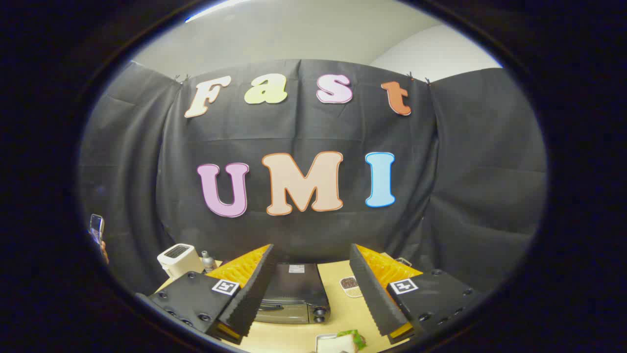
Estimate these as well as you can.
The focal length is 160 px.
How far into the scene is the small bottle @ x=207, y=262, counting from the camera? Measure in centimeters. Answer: 49.4
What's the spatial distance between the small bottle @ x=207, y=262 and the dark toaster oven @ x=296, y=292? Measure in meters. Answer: 0.455
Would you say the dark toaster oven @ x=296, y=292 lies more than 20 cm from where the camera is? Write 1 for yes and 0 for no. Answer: 1
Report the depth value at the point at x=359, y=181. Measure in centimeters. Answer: 75.9
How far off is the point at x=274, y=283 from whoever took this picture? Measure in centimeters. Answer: 38.1
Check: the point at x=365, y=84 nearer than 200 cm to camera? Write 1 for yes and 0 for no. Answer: 1
